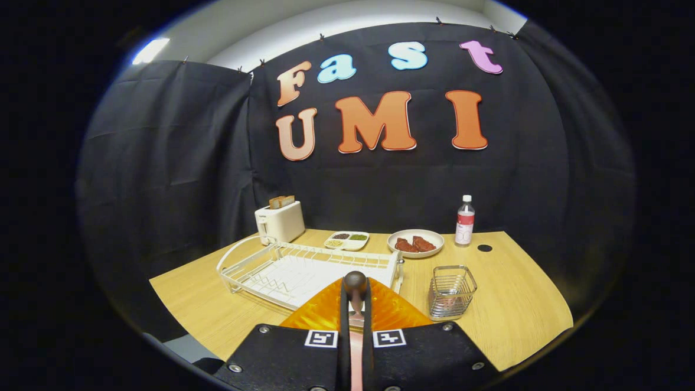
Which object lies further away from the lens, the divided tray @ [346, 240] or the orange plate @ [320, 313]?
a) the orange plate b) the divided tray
b

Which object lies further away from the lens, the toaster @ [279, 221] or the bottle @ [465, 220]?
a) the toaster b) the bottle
a

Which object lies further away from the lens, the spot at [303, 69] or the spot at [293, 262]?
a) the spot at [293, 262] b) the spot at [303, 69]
b

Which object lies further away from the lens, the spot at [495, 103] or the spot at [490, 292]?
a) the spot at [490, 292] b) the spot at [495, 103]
b

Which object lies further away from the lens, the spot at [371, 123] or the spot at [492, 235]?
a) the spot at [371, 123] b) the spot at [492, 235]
a

